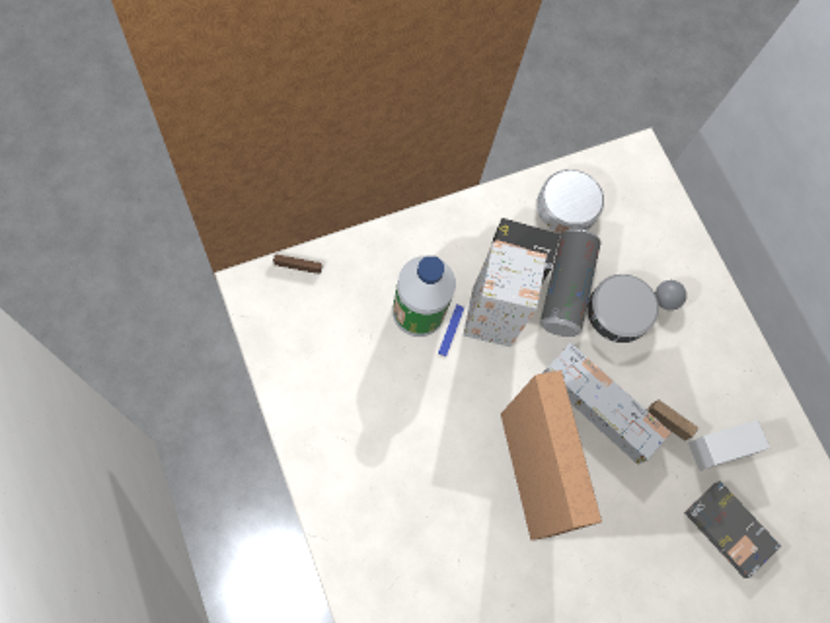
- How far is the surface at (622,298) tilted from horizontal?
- 0°
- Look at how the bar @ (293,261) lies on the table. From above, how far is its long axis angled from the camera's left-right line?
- 10°
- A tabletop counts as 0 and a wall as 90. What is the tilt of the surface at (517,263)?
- 0°
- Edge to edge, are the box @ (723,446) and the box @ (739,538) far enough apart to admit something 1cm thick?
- yep
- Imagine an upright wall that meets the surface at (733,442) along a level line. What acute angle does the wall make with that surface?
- 90°
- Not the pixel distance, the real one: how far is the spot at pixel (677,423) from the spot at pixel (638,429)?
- 5cm
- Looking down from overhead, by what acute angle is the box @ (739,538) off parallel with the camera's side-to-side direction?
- 49°
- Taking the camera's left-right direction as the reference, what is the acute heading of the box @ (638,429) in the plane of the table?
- 43°
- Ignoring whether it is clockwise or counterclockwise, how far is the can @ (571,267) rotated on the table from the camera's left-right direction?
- 75°
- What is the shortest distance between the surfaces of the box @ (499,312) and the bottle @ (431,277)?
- 3cm
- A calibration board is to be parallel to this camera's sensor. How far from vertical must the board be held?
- 71°
